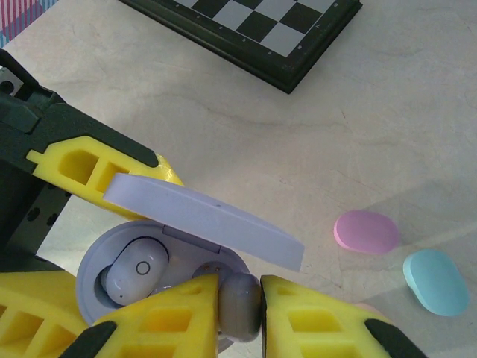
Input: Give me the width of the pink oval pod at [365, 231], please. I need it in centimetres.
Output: 4.2
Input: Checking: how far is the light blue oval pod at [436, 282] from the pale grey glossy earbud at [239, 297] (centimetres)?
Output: 26.3
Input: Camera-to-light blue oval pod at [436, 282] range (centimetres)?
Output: 26.5
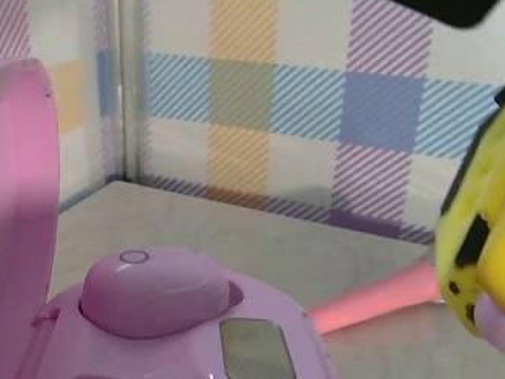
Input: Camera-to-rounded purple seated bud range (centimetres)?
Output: 7.9
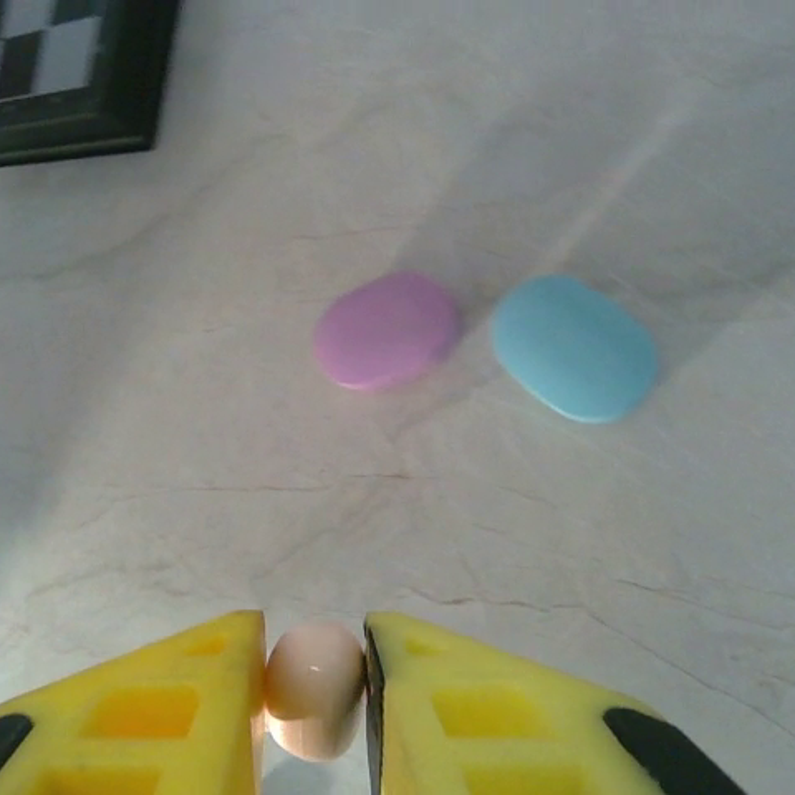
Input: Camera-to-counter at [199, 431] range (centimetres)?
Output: 32.8
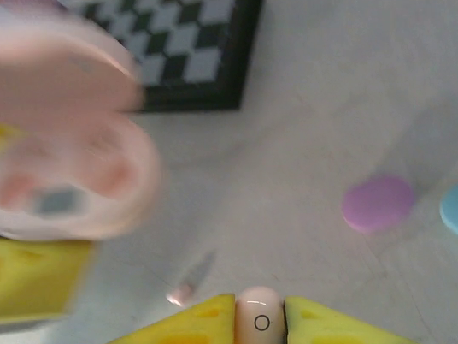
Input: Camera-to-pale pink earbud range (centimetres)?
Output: 8.2
